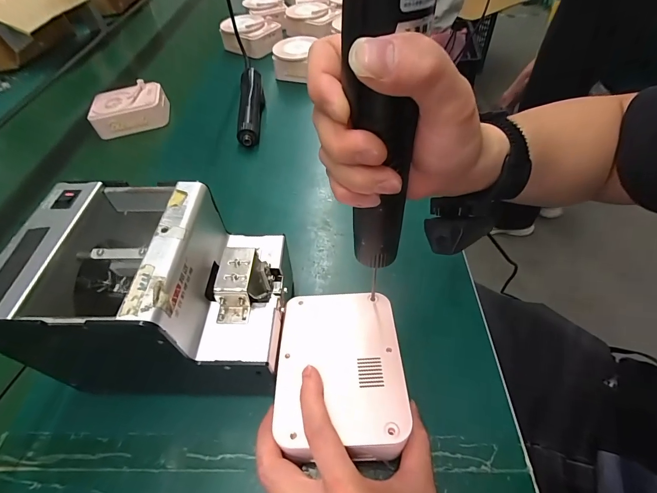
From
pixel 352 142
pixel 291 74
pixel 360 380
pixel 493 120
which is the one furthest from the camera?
pixel 291 74

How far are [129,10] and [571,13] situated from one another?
121.0cm

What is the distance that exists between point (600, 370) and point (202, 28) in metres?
1.125

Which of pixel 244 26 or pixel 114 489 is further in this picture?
pixel 244 26

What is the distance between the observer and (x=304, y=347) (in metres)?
0.275

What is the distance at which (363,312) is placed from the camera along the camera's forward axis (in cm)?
29.4

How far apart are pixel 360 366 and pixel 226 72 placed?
107.6 centimetres

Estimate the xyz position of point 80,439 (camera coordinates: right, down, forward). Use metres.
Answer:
(-0.212, 0.165, 0.282)

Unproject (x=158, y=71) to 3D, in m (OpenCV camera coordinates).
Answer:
(-0.518, -0.533, 1.003)

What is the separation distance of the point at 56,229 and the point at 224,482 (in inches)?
8.99

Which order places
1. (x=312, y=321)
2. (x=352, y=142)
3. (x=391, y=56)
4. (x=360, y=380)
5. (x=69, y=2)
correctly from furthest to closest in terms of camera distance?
(x=69, y=2) → (x=312, y=321) → (x=360, y=380) → (x=352, y=142) → (x=391, y=56)

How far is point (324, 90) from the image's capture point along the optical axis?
16.2 centimetres

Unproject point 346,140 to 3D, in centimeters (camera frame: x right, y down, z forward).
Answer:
(0.9, -5.5, 17.0)

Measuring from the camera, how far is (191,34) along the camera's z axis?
35.94 inches

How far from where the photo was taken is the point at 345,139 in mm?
170

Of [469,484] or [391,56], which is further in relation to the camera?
[469,484]

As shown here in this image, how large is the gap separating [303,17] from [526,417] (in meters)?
0.878

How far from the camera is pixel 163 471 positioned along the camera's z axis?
266 mm

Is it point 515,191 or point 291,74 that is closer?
point 515,191

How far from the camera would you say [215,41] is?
36.91 inches

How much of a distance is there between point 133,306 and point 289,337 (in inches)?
5.03

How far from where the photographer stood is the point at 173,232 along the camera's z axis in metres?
0.231

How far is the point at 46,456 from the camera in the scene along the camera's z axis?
0.275 meters
